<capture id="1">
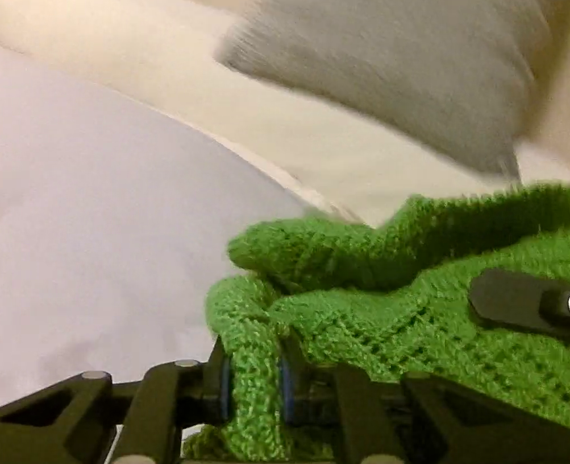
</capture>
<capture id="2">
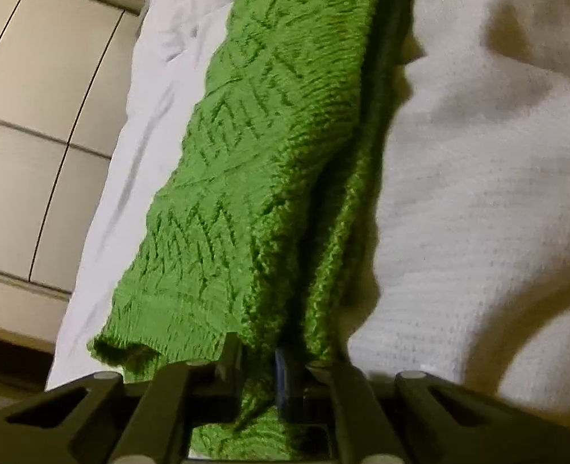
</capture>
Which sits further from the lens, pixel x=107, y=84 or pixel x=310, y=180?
Pixel x=107, y=84.
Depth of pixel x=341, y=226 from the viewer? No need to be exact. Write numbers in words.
Six inches.
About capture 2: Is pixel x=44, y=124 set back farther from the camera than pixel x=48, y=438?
Yes.
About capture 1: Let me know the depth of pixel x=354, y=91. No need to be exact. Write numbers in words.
Twenty inches.
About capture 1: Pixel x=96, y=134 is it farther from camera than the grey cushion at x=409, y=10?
Yes.
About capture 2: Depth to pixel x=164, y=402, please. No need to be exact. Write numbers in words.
Three inches.
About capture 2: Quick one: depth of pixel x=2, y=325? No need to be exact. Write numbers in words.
Seventy-three inches.
